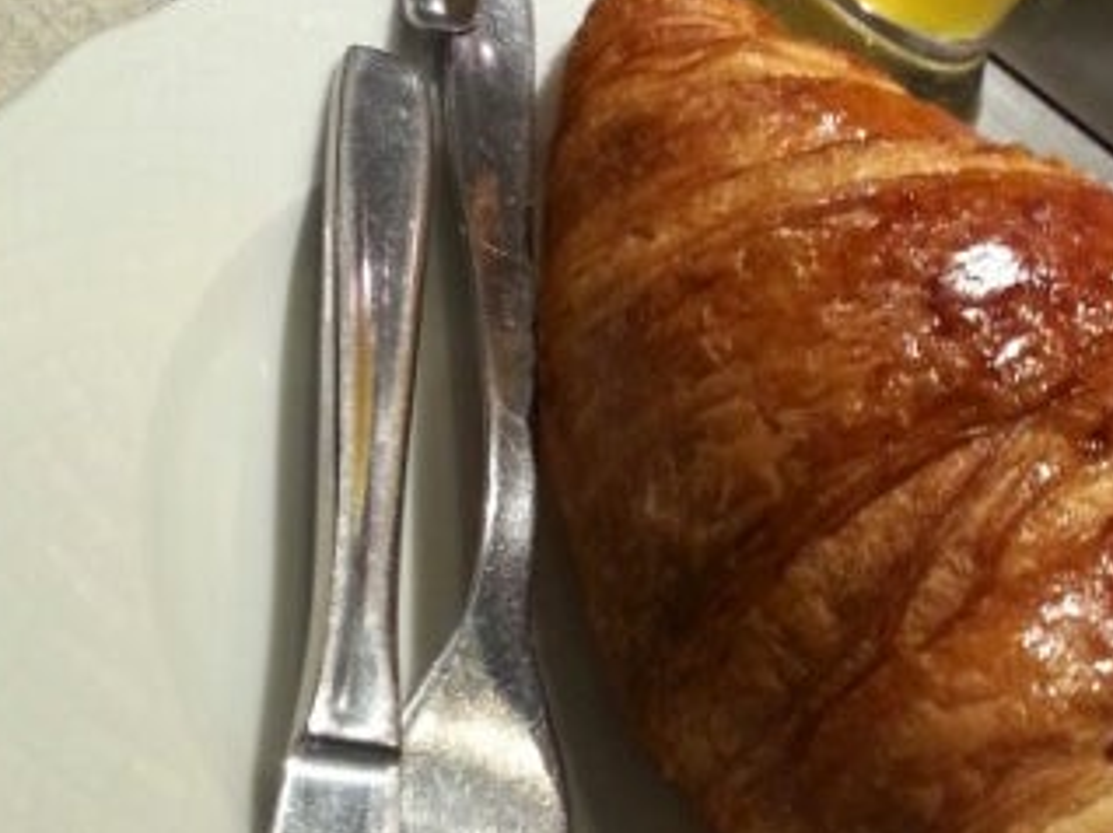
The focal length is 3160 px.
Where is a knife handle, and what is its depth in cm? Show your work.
Position in the image: (369, 383)
Endpoints: (355, 740), (383, 54)
Size in pixels = √((383 - 355)² + (740 - 54)²) = 687 px
True size ≈ 8.8 cm
Depth = focal length × true size / size in pixels = 3160 × 8.8 / 687 = 40.5 cm
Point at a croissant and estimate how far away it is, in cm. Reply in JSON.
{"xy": [929, 554], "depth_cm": 39.8}
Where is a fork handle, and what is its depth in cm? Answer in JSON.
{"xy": [502, 281], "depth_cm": 44.0}
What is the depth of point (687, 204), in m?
0.428
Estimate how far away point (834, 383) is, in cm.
40.8
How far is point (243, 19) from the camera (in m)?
0.441
